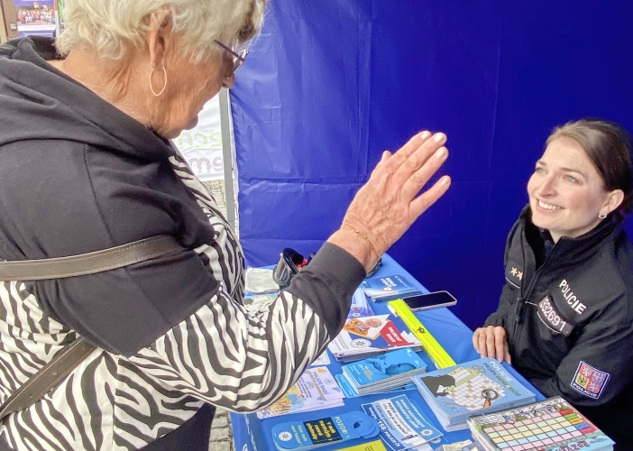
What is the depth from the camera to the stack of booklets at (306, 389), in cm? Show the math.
Edges: (256, 412), (343, 398)
Physical size across the line of sight ≈ 23.7 cm
Size in pixels = sqrt((343 - 256)^2 + (412 - 398)^2) = 88 px
Focal length ≈ 490 px
Depth = focal length * physical size / size in pixels = 490 * 23.7 / 88 = 132.0 cm
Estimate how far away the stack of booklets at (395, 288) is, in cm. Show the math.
Edges: (365, 293), (415, 286)
Physical size across the line of sight ≈ 20.5 cm
Size in pixels = sqrt((415 - 365)^2 + (293 - 286)^2) = 50 px
Depth = focal length * physical size / size in pixels = 490 * 20.5 / 50 = 200.9 cm
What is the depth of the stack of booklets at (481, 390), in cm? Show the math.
Edges: (412, 378), (535, 400)
Physical size across the line of sight ≈ 32.9 cm
Size in pixels = sqrt((535 - 412)^2 + (400 - 378)^2) = 125 px
Depth = focal length * physical size / size in pixels = 490 * 32.9 / 125 = 129.0 cm
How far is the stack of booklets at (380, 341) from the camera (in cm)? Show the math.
Edges: (328, 347), (412, 333)
Physical size across the line of sight ≈ 27.7 cm
Size in pixels = sqrt((412 - 328)^2 + (347 - 333)^2) = 85 px
Depth = focal length * physical size / size in pixels = 490 * 27.7 / 85 = 159.7 cm
